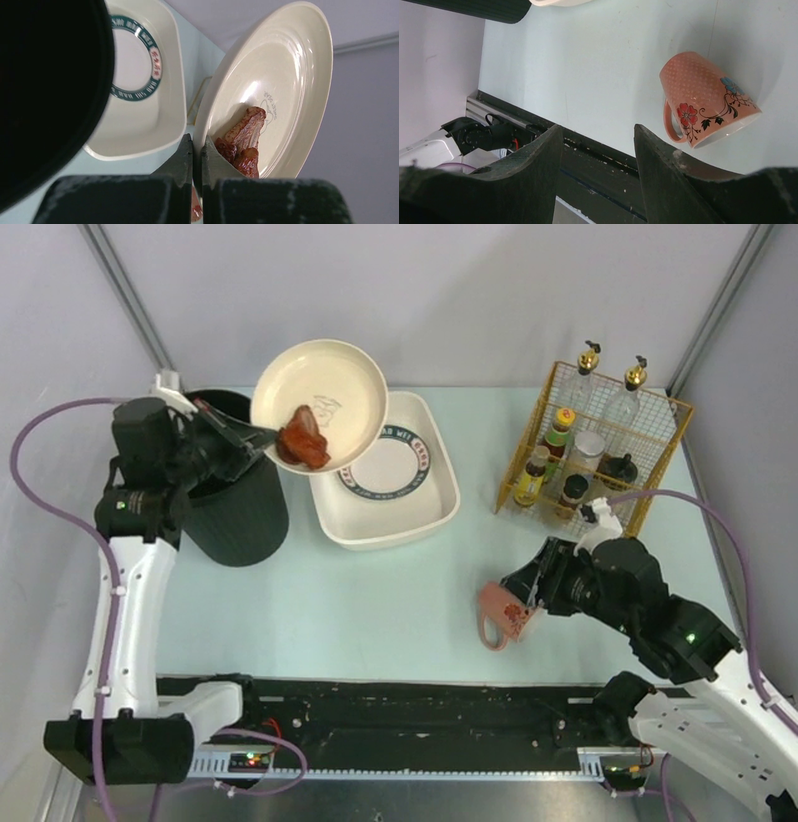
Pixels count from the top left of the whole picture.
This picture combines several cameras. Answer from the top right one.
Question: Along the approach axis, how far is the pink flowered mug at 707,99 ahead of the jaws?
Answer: 6.2 cm.

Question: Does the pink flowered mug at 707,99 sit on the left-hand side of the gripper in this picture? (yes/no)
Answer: No.

